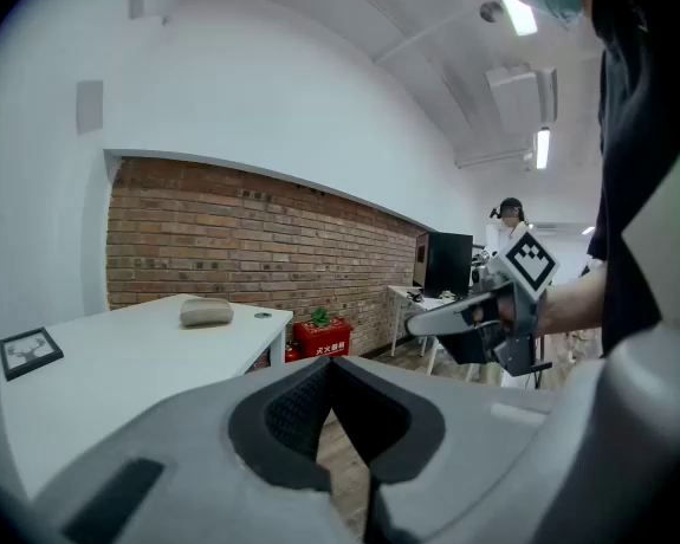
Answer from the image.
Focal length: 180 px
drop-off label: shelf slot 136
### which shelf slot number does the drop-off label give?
slot 136

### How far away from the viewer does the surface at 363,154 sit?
4.1 feet

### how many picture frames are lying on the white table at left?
one

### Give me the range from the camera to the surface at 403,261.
6.2 feet

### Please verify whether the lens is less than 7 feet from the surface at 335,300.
yes

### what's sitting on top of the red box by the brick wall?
a green plant

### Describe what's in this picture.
A wide-angle gripper view of a white-walled room with a brick section, a white table holding a framed picture and a beige pouch-like item, a red box with a plant on it, and a person's arm holding another gripper with a black and white marker.

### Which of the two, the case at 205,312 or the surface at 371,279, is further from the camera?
the surface at 371,279

